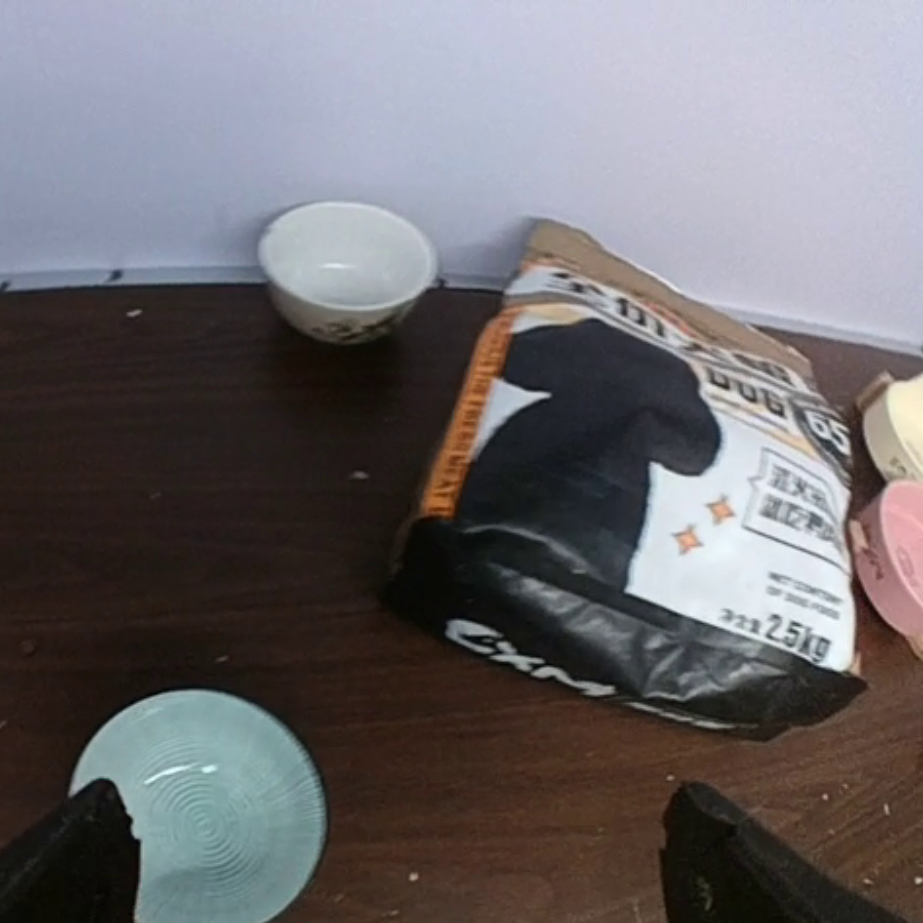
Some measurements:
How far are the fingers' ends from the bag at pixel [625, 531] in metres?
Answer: 0.227
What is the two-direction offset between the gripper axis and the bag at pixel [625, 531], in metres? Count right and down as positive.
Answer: [0.104, 0.052]
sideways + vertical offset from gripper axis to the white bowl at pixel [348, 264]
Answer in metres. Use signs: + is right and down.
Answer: [-0.039, -0.045]
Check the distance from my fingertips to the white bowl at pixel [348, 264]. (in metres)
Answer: 0.440
